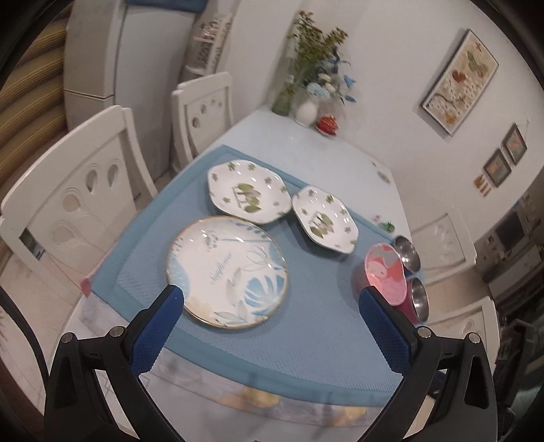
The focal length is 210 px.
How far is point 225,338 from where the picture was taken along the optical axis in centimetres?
27.4

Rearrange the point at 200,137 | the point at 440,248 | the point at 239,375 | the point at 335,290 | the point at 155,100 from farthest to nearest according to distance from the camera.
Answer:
the point at 155,100
the point at 440,248
the point at 200,137
the point at 335,290
the point at 239,375

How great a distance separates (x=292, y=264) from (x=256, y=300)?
11.5cm

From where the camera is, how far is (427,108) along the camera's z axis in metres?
0.691

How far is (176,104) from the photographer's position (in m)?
0.450

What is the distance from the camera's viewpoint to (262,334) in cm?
29.7

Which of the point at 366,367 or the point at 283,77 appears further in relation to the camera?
the point at 283,77

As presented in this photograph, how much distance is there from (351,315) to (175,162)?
1376mm

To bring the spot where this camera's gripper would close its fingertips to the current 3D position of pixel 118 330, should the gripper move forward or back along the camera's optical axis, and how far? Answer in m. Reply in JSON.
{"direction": "back", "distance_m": 0.070}

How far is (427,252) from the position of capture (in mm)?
781

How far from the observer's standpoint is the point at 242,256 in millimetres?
358

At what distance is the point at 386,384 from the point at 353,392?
0.313ft

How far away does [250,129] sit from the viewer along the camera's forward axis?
2.303ft

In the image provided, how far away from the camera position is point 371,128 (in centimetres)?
89.9

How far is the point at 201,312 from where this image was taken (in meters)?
0.269

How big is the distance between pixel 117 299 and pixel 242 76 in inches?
36.15

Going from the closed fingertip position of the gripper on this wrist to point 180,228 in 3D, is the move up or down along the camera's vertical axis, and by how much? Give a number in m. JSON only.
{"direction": "up", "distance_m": 0.029}

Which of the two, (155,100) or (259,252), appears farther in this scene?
(155,100)

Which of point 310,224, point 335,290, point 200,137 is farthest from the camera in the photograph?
point 200,137

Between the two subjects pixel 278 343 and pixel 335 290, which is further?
pixel 335 290

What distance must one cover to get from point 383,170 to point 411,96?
44.2 cm

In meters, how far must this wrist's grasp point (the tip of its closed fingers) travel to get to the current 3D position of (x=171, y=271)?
0.221

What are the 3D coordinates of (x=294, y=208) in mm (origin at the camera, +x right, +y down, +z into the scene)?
(52, -35, 444)

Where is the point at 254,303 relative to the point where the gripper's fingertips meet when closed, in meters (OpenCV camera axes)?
(-0.024, 0.089, 0.182)

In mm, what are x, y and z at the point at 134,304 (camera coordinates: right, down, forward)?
(-203, 118, 248)

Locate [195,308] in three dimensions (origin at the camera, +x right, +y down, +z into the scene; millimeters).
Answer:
(-107, 120, 269)

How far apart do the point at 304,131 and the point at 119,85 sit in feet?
2.848
